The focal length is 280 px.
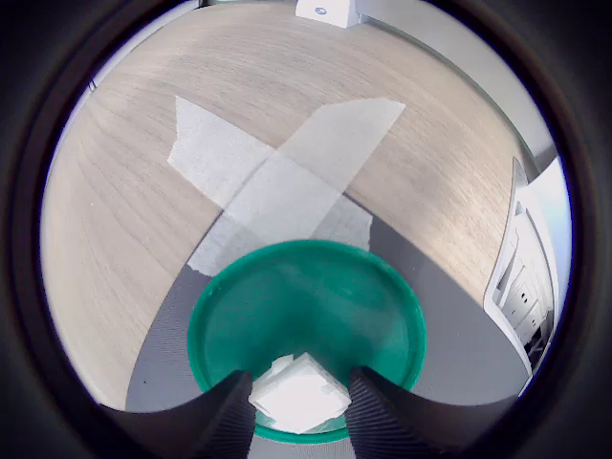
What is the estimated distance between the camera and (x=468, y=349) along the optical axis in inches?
3.59

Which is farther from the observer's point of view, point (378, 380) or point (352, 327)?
point (352, 327)

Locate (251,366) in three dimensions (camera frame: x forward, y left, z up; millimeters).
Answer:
(85, 21, -47)

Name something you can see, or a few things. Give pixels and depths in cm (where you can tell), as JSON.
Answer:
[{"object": "white terminal", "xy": [299, 398]}, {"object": "green lid", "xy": [306, 301], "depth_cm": 9.0}]

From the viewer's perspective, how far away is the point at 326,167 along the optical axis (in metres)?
0.100

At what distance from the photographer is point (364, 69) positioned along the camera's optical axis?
112mm

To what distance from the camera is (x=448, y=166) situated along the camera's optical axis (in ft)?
0.344

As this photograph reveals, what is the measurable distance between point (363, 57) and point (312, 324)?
139 millimetres

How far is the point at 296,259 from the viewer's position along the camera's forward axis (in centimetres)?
9.1

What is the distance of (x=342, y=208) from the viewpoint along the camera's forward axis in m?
0.098

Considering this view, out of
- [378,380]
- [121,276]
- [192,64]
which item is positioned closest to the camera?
[378,380]

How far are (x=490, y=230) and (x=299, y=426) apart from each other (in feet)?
0.394

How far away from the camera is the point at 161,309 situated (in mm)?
87

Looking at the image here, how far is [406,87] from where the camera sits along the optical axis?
112 millimetres

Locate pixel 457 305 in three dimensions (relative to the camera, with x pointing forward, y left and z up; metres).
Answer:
(0.094, -0.064, -0.029)

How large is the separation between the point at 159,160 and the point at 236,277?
0.065 metres

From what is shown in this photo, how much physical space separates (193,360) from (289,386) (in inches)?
1.55

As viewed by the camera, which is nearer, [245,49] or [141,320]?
[141,320]
